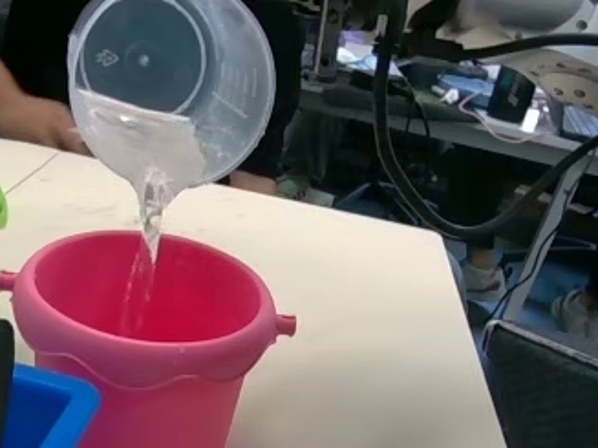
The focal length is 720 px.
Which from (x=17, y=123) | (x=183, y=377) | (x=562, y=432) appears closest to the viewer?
(x=562, y=432)

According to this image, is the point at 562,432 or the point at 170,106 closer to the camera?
the point at 562,432

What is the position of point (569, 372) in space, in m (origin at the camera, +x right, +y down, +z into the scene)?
(0.030, 0.017, 0.082)

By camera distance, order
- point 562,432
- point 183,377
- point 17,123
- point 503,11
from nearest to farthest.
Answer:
point 562,432 → point 183,377 → point 503,11 → point 17,123

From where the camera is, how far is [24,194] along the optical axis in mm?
562

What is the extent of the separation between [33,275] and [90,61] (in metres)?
0.093

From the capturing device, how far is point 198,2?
289 mm

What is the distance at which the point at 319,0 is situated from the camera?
0.330 m

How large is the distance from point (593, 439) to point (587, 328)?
196.5 centimetres

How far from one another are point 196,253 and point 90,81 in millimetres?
87

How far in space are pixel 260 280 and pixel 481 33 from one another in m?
0.160

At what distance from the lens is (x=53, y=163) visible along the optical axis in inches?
25.56

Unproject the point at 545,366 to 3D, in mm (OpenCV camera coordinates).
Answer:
(29, 17, 87)

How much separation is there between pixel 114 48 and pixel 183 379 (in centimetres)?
14.2

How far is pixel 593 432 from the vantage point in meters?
0.075

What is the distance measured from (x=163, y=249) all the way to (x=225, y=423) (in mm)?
86

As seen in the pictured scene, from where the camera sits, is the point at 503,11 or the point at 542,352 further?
the point at 503,11

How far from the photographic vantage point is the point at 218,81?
29.5cm

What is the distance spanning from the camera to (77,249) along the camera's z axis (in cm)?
31.1

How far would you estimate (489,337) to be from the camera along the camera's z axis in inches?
4.02

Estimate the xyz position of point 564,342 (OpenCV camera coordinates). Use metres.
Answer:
(0.031, 0.014, 0.087)

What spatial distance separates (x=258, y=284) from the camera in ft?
0.995
